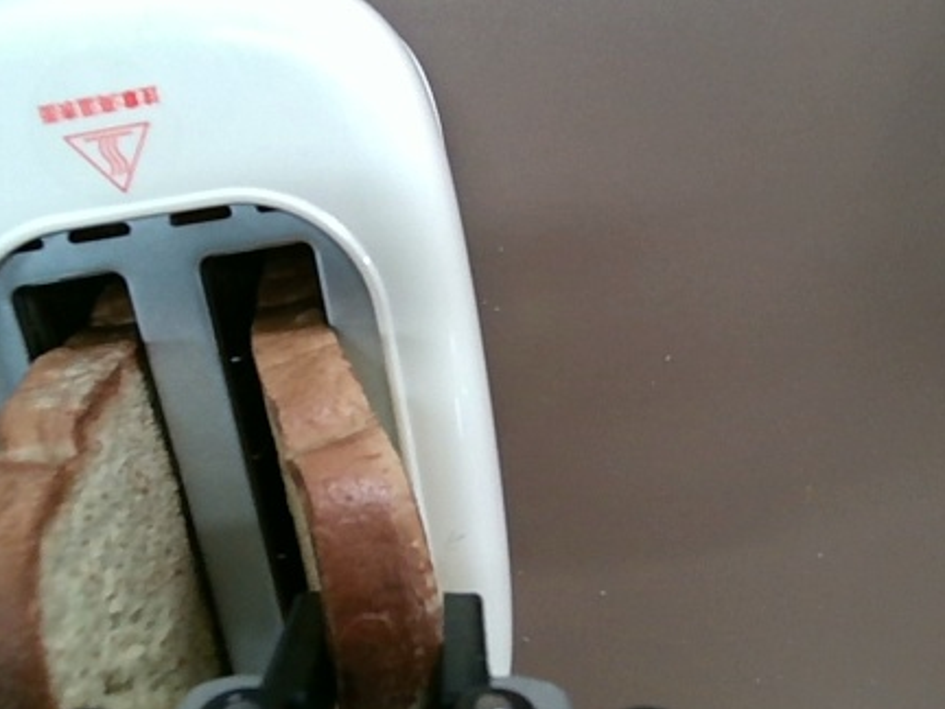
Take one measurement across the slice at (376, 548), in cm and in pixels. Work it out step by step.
Physical size ≈ 1.8 cm
Edge pixels: (315, 562), (424, 538)
Apparent size = √((424 - 315)² + (562 - 538)²) = 112 px
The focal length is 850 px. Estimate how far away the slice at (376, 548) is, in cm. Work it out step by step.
Depth = focal length × physical size / apparent size = 850 × 1.8 / 112 = 13.7 cm
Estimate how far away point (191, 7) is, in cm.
16.7
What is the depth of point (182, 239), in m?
0.182
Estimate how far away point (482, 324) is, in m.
0.357
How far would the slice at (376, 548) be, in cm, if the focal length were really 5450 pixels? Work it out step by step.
Depth = focal length × physical size / apparent size = 5450 × 1.8 / 112 = 87.6 cm
